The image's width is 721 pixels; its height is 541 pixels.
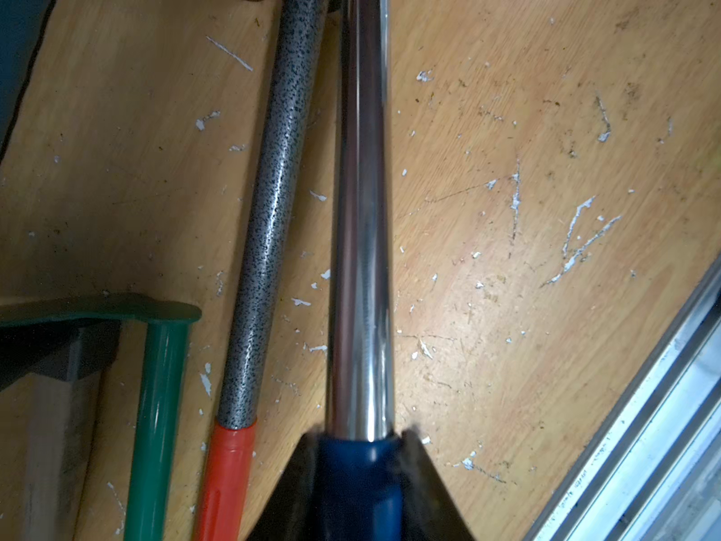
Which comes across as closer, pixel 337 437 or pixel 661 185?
pixel 337 437

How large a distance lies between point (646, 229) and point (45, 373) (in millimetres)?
356

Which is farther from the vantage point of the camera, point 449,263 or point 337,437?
point 449,263

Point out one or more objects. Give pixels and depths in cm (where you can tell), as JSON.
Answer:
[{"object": "blue-handled hoe", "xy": [362, 233]}, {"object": "speckled hoe", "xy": [270, 233], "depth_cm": 15.9}]

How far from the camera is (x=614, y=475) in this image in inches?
8.02

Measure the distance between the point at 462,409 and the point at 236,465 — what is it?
0.466 feet

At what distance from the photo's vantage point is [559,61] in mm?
179

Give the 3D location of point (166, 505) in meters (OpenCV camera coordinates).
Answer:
(-0.125, 0.142, 0.190)

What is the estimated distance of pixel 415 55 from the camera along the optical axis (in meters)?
0.176

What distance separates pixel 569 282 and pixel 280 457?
0.699ft

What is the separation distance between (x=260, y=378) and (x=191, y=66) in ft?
0.573

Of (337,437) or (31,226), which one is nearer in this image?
(337,437)

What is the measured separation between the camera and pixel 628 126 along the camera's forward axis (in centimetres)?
18.4

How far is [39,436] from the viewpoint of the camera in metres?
0.168

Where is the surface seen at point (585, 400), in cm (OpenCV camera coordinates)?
(14.5, 7.8, 20.1)

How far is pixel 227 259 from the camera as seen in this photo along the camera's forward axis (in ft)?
0.604

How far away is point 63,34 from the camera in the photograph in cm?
16.8

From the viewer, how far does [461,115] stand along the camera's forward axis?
18.0cm
